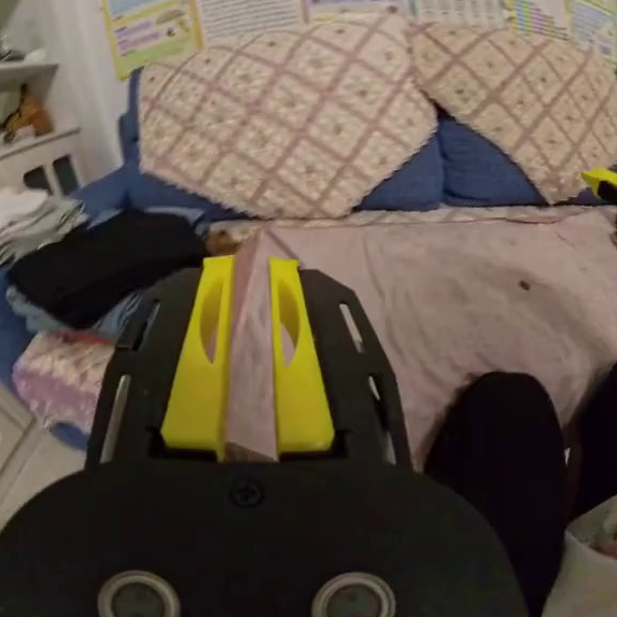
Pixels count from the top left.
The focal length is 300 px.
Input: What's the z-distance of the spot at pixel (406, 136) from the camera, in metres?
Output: 1.38 m.
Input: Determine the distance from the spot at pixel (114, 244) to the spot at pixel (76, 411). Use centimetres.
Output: 65 cm.
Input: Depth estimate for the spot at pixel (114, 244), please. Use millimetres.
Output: 855 mm.
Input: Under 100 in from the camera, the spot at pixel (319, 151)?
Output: Yes.
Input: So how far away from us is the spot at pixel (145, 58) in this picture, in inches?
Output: 64 in.
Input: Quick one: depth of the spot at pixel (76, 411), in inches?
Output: 35 in.
